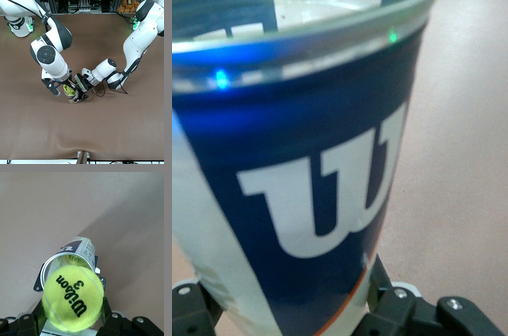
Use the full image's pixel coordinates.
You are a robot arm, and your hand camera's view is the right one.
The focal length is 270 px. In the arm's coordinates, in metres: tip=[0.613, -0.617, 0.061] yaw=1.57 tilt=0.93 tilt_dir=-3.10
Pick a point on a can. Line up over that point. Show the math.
Can: pixel (302, 182)
Where the gripper would land: (309, 311)
Offset right in the image ≈ 0.014 m, after correcting for the viewing angle (in raw pixels, the point is left of the landing spot)
Offset up in the image ≈ -0.041 m, after correcting for the viewing angle (in raw pixels, the point is above the landing spot)
Image right, in the arm's axes = (cos(yaw), sin(yaw)) = (cos(1.57), sin(1.57)) = (0.001, 1.000)
Image up, in the arm's axes = (-sin(yaw), cos(yaw)) = (-1.000, 0.001)
Move = offset right × image right + offset up × image up = 0.014 × (0.001, 1.000) + (-0.041) × (-1.000, 0.001) = (0.041, 0.014) m
New position = tip + move = (0.613, -0.617) + (0.041, 0.014) = (0.654, -0.603) m
Length of the move = √(0.041² + 0.014²) = 0.043 m
Lined up before the move (within 0.02 m)? 0.043 ≥ 0.02, so no
